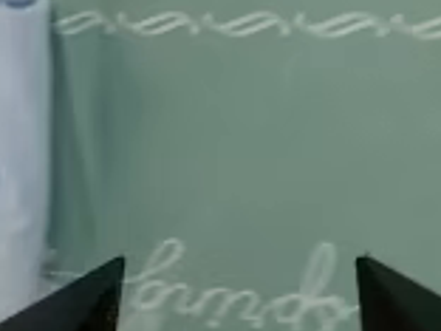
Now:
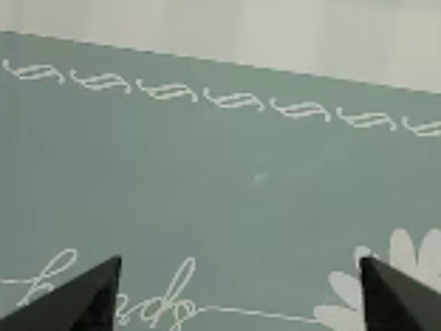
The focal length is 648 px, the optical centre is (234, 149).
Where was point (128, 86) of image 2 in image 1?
[208, 25]
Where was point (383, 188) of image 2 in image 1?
out of view
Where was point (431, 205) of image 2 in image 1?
out of view
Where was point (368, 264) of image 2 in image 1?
on the gripper
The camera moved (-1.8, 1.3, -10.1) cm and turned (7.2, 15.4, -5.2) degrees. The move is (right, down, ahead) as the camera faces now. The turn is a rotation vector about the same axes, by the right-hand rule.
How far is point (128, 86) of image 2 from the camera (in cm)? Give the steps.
Same point in image 1: (208, 25)
Lens distortion: small
Corrected for the turn = (208, 25) rotated by (-7.2, -15.4, 5.2) degrees = (37, 94)
Parallax in x = 37 − 128 = -91 px
Pixels from centre = 37 − 234 = -197 px
Depth = (focal length × move right − pixels from centre × move ahead) ÷ parallax = (648 × (-1.8) − (-197) × (-10.1)) ÷ (-91) = (-1166.4 − 1989.7) ÷ (-91) = -3156.1 ÷ (-91) = 34.7 cm
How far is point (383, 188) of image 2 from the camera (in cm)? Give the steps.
Same point in image 1: out of view, so can't triangulate
Depth ≈ 35.1 cm
